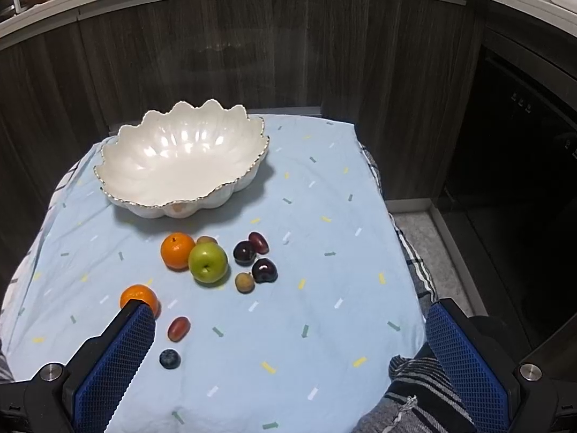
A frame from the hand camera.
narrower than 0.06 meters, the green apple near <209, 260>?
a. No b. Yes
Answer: b
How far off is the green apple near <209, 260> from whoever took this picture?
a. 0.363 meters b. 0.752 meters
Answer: a
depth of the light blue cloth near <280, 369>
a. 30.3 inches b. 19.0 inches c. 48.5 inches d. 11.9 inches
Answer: d
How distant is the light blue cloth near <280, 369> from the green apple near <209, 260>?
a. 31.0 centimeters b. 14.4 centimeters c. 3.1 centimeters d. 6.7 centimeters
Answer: b
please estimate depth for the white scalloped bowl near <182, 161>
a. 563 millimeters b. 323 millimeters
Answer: a
